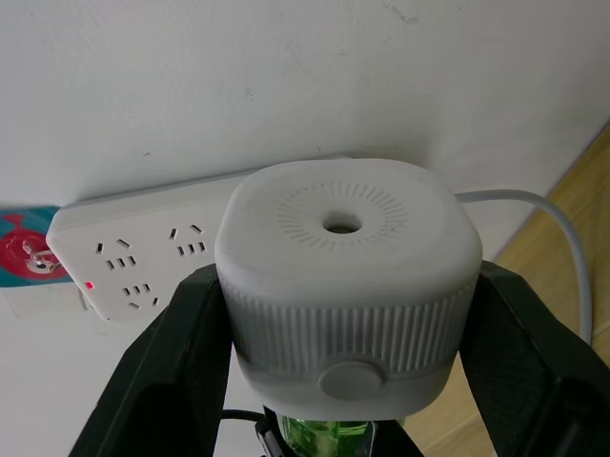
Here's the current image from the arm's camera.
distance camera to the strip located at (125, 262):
209 millimetres
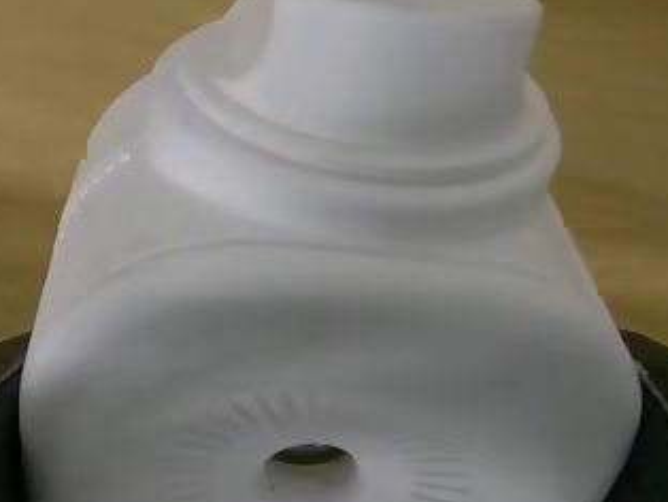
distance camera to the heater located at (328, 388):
68 millimetres
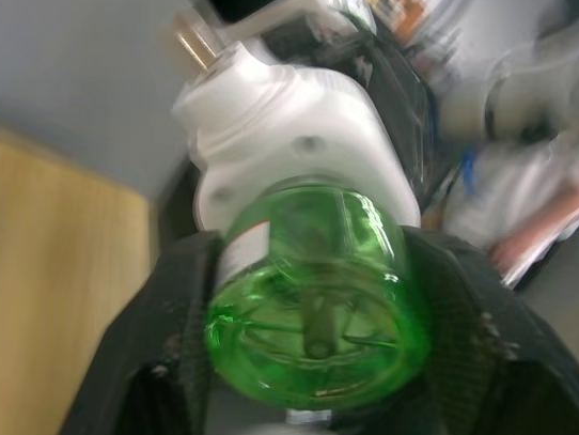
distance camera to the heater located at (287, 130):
97 millimetres
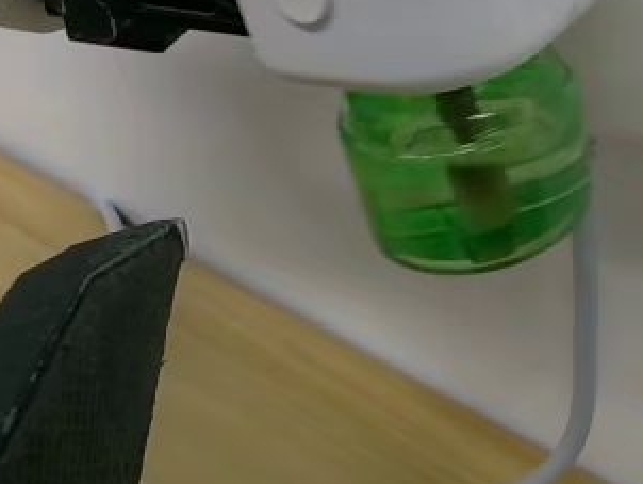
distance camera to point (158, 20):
188 millimetres
